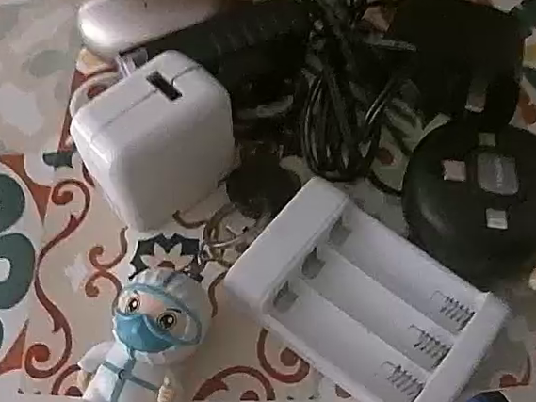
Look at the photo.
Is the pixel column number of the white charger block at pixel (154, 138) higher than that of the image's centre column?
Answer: no
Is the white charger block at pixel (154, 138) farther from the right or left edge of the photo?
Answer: right
